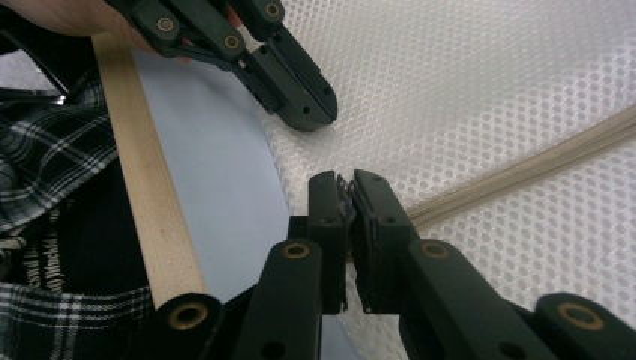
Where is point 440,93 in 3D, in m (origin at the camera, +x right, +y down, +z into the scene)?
(0.052, -0.036, 0.138)

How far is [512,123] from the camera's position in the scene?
123mm

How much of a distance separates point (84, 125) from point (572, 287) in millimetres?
297

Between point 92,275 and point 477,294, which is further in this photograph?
point 92,275

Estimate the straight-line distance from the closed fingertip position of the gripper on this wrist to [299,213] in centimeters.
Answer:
1.8

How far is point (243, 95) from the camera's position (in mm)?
164

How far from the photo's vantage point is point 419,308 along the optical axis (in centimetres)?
6.1

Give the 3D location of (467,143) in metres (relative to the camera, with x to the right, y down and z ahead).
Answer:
(0.057, -0.014, 0.124)

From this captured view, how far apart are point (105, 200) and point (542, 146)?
23.9 cm

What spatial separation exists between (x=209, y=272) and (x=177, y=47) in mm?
87

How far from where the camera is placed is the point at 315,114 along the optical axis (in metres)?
0.124

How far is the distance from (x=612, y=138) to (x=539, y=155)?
2.5cm

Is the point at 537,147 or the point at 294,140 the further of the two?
the point at 294,140

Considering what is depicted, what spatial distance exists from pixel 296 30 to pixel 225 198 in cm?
9.1

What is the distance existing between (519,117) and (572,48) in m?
0.039

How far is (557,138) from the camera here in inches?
4.64

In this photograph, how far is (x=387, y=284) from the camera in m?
0.074

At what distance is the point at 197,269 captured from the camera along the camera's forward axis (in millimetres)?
150

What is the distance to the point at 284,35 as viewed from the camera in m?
0.123

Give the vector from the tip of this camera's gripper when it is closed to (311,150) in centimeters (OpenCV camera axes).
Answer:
(-1.1, -1.9, 2.9)

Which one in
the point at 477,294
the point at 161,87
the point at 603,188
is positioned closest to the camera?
the point at 477,294

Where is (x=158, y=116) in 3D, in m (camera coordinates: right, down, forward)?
(-0.084, -0.033, 0.171)

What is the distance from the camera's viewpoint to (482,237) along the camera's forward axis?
11.0 cm

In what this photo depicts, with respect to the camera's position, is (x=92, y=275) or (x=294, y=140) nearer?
(x=294, y=140)

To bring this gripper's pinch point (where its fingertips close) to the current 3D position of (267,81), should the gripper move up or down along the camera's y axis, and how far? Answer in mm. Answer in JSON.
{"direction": "up", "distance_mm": 43}

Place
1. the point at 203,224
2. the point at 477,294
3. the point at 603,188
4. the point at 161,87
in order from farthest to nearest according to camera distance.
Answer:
the point at 161,87 > the point at 203,224 > the point at 603,188 > the point at 477,294

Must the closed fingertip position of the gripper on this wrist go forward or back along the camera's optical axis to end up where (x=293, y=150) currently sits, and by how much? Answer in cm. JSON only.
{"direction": "forward", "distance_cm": 3.0}
